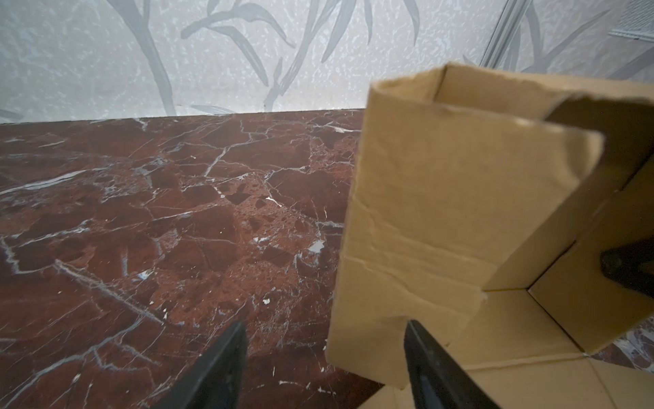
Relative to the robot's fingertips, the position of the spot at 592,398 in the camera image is lower.
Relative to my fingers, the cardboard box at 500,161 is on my right.
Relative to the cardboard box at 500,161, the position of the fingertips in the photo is lower.
